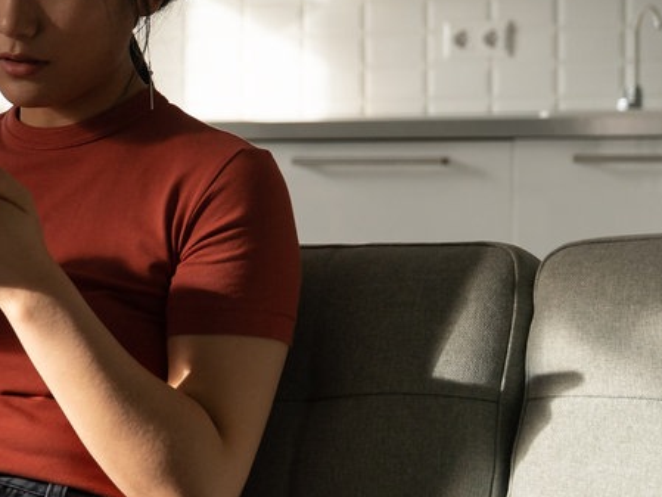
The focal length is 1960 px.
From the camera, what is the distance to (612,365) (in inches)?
66.5

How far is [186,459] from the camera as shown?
1.52 m

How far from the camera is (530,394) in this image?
173 centimetres

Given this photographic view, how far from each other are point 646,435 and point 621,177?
2.50m

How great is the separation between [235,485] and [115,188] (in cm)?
30

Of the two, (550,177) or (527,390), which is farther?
(550,177)

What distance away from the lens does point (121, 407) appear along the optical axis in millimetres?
1502

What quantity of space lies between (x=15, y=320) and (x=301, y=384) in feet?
1.13

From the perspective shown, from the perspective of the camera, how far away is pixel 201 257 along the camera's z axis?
1.63 m

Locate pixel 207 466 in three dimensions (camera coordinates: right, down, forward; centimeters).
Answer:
(-10, 17, 154)

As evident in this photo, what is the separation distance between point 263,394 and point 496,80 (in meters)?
3.19

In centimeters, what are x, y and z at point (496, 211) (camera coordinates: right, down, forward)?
(34, -8, 420)

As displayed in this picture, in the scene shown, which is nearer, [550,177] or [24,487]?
[24,487]

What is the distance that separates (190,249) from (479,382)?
28 centimetres

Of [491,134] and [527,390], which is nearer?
[527,390]

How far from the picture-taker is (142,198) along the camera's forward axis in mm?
1695

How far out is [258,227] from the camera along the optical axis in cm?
164

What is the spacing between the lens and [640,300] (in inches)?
67.2

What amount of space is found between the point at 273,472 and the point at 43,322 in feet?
1.06

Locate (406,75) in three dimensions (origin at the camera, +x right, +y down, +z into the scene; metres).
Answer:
(0.18, -0.42, 4.79)

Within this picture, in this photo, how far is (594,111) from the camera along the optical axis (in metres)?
4.49
